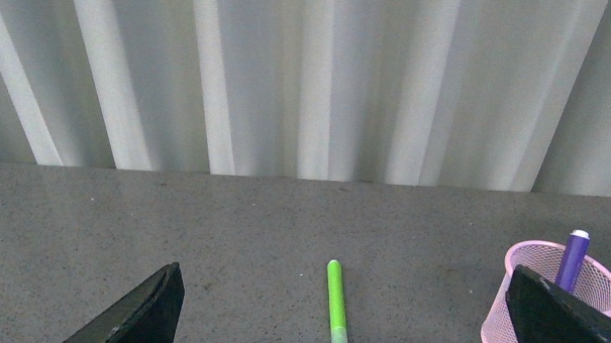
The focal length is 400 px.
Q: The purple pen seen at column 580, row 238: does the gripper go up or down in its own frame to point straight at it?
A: Down
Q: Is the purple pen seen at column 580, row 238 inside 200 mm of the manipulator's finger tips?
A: No
